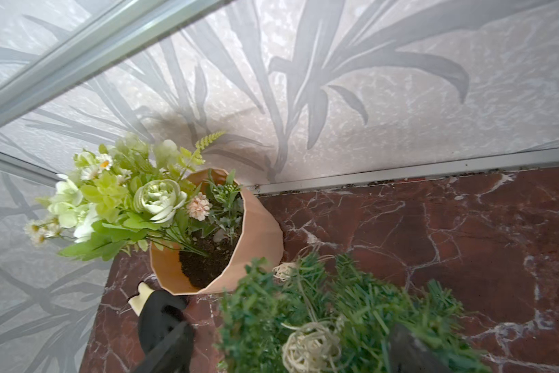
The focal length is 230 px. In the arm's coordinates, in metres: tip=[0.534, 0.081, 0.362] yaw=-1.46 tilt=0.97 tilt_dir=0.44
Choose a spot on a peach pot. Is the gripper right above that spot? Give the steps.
Peach pot: pixel (259, 243)
Spot straight below the gripper: (379, 317)
Error right in the picture ≈ -0.156 m
Error up in the picture ≈ 0.103 m
Picture right, in the arm's axes = (cos(yaw), sin(yaw)) = (cos(-1.46), sin(-1.46)) = (0.111, -0.994)
Picture up, in the arm's axes = (-sin(yaw), cos(yaw)) = (0.994, 0.111)
Move = error right × picture right + error up × picture up = -0.156 × (0.111, -0.994) + 0.103 × (0.994, 0.111) = (0.085, 0.166) m
Target = tip + move = (0.534, 0.081) + (0.085, 0.166) = (0.619, 0.247) m
Length of the move = √(0.085² + 0.166²) = 0.186 m
Lined up (within 0.02 m)? 0.186 ≥ 0.02, so no
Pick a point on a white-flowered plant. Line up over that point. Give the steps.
White-flowered plant: pixel (127, 201)
Spot straight below the gripper: (379, 317)
Error right in the picture ≈ -0.233 m
Error up in the picture ≈ 0.118 m
Picture right, in the arm's axes = (cos(yaw), sin(yaw)) = (cos(-1.46), sin(-1.46)) = (0.111, -0.994)
Picture up, in the arm's axes = (-sin(yaw), cos(yaw)) = (0.994, 0.111)
Move = error right × picture right + error up × picture up = -0.233 × (0.111, -0.994) + 0.118 × (0.994, 0.111) = (0.091, 0.245) m
Target = tip + move = (0.534, 0.081) + (0.091, 0.245) = (0.625, 0.326) m
Length of the move = √(0.091² + 0.245²) = 0.261 m
Already lined up (within 0.02 m)? 0.261 ≥ 0.02, so no
